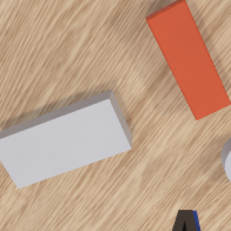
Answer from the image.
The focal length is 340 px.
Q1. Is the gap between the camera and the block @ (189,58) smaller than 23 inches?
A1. Yes.

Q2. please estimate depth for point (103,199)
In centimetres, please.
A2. 35.3 centimetres.

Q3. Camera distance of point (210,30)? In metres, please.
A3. 0.283 metres.

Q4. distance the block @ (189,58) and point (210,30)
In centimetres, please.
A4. 3.8 centimetres.

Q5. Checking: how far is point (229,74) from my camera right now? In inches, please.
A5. 11.6 inches.

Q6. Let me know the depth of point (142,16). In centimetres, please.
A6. 28.4 centimetres.

